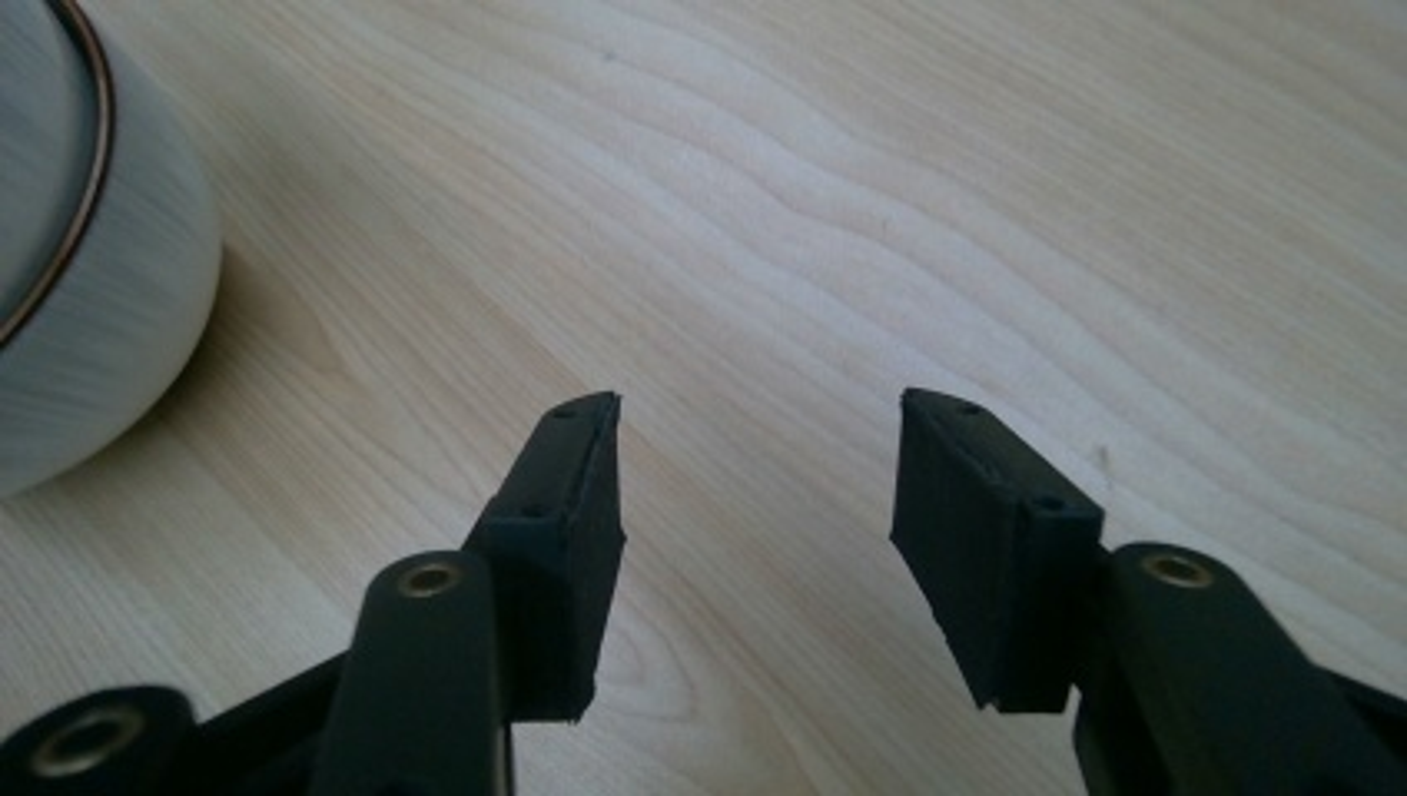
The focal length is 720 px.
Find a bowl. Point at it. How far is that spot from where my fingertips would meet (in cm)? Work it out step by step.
Where the fingertips would meet: pixel (759, 439), depth ~ 11.2 cm
Bowl: pixel (111, 300), depth ~ 13.3 cm
Ahead = object depth - fingertip depth = 13.3 - 11.2 = 2.1 cm
Right of the fingertips ~ -11.9 cm
Down from the fingertips ~ -2.5 cm
Straight-line distance = sqrt(ahead**2 + right**2 + down**2) = sqrt(2.1**2 + (-11.9)**2 + (-2.5)**2) = 12.3 cm
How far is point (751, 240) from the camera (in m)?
0.191
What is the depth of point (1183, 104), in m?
0.197
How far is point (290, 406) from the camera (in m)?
0.183
